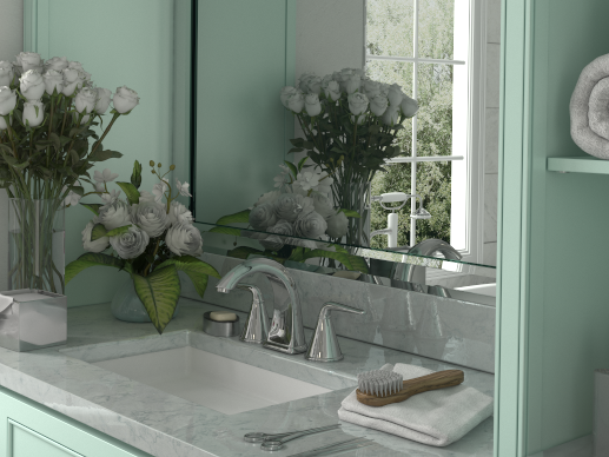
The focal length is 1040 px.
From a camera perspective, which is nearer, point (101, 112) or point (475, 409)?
point (475, 409)

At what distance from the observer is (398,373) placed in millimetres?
1805

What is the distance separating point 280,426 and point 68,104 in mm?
1171

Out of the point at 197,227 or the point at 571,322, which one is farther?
the point at 197,227

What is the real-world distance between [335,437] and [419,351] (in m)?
0.59

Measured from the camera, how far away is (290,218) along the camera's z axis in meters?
2.54

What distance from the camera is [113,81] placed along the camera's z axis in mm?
2726

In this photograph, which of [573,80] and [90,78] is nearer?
[573,80]

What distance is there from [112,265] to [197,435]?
0.98 meters

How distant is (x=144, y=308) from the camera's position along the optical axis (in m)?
2.52

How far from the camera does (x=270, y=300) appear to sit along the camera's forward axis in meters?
2.60

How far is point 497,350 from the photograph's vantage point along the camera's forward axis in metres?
1.55

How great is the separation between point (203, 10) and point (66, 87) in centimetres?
58

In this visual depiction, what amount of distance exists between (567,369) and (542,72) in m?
0.45

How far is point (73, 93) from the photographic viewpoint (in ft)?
7.61

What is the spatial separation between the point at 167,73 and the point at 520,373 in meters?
1.61

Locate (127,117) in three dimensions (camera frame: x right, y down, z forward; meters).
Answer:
(-0.47, -0.30, 2.77)

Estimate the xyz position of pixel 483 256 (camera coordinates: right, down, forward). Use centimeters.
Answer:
(36, 5, 211)

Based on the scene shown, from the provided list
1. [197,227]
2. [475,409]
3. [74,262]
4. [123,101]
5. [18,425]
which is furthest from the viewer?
[197,227]

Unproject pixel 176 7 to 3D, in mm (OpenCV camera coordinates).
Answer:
(-352, -605, 2818)

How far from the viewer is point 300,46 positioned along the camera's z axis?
97.3 inches

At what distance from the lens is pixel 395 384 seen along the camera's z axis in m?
1.77

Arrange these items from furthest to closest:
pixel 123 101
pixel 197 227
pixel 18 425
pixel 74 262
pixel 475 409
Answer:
1. pixel 197 227
2. pixel 74 262
3. pixel 123 101
4. pixel 18 425
5. pixel 475 409
